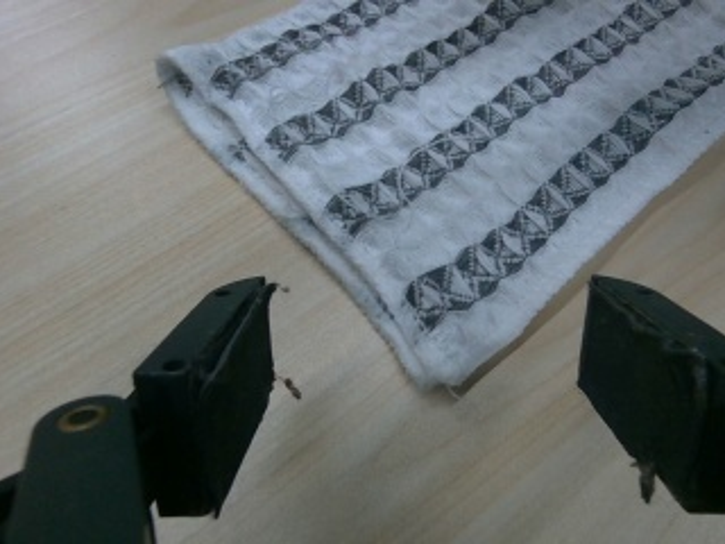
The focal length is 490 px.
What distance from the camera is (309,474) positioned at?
0.108 meters

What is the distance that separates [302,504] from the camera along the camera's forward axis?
0.106 meters

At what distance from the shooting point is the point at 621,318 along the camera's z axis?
7.3 centimetres

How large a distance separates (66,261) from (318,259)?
6.9 cm

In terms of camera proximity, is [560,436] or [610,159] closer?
[560,436]

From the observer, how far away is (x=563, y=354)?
0.394 ft

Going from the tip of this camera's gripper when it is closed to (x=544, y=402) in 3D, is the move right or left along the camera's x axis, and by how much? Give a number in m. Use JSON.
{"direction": "right", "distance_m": 0.027}

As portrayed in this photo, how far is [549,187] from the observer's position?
14.6 cm

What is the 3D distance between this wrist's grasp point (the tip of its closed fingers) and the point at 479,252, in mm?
31

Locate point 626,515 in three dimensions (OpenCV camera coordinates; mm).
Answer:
(57, 52, 102)

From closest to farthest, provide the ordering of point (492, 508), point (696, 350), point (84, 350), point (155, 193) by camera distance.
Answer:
point (696, 350) < point (492, 508) < point (84, 350) < point (155, 193)

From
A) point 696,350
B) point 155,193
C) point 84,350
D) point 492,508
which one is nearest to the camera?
point 696,350

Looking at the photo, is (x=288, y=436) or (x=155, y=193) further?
(x=155, y=193)

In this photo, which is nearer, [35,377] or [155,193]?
[35,377]

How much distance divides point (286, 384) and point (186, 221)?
0.058 m

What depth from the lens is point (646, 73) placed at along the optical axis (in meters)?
0.170

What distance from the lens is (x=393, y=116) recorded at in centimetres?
16.2

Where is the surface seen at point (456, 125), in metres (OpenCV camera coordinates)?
(0.031, -0.048, 0.159)

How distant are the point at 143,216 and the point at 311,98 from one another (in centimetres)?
6.6

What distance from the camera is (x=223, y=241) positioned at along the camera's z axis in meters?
0.140

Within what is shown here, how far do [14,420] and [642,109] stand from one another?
20.2 centimetres

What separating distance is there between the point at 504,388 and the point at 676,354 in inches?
2.23

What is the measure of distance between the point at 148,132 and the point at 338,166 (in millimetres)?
64

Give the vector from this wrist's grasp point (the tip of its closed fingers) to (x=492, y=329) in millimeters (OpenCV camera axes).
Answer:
(17, 8, 11)

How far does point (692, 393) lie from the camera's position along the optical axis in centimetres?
6.2

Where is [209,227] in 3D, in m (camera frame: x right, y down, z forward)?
(-0.043, -0.013, 0.142)

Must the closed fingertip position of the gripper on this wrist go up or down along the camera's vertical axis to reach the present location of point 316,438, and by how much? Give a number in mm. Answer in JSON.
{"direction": "down", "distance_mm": 31}
